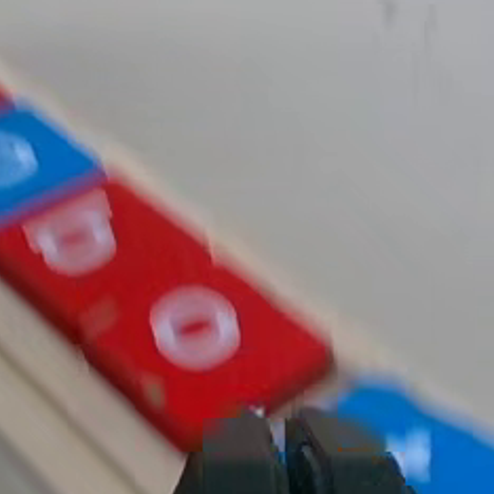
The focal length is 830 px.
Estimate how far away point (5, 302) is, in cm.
15.0
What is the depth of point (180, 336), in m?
0.138
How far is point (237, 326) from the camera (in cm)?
14.0
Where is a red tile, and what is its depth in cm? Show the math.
Pixel: (91, 245)
Opposite edges: (22, 293), (161, 210)
Size in pixels = √((161 - 22)² + (293 - 210)²) = 162 px
Real size ≈ 3.1 cm
Depth = focal length · real size / size in pixels = 830 · 3.1 / 162 = 15.9 cm
